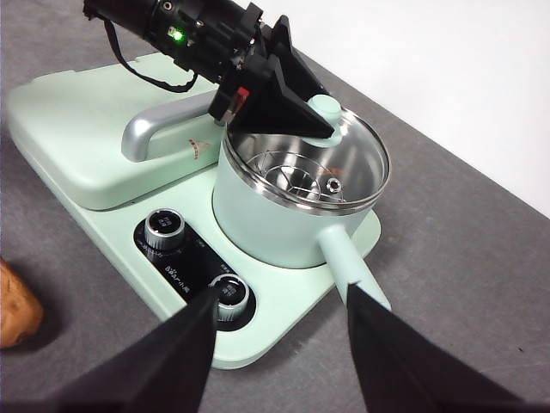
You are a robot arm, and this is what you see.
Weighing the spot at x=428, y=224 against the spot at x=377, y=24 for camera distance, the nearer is the spot at x=428, y=224.
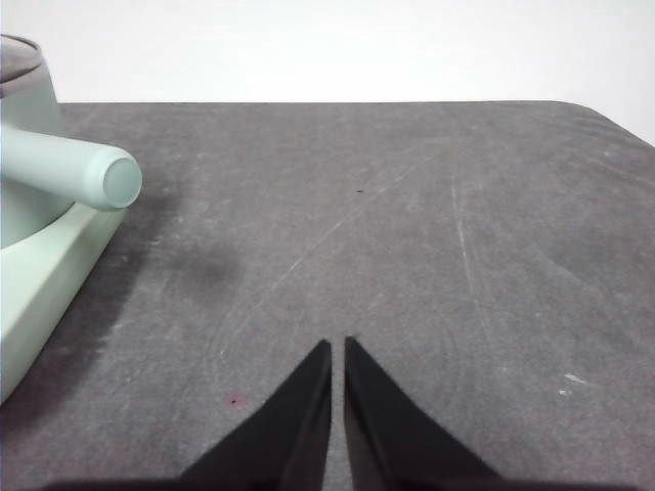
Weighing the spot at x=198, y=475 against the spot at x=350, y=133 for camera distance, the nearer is the spot at x=198, y=475.
